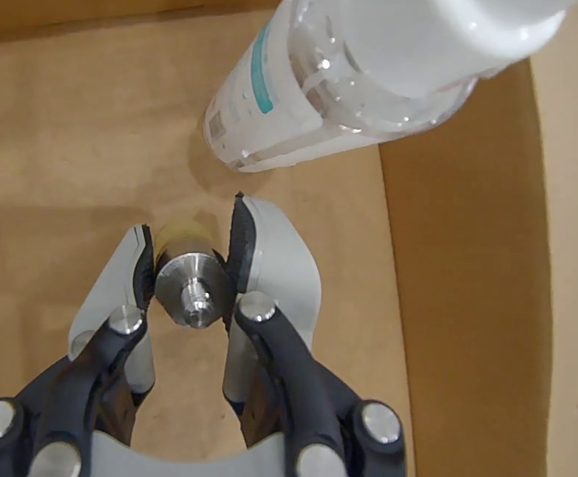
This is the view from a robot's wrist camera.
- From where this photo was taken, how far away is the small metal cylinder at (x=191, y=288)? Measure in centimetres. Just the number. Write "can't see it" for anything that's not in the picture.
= 10.1
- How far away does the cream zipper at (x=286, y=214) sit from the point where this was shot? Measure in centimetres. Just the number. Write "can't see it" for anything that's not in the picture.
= can't see it
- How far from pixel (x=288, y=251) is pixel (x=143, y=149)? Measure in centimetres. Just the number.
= 7.9
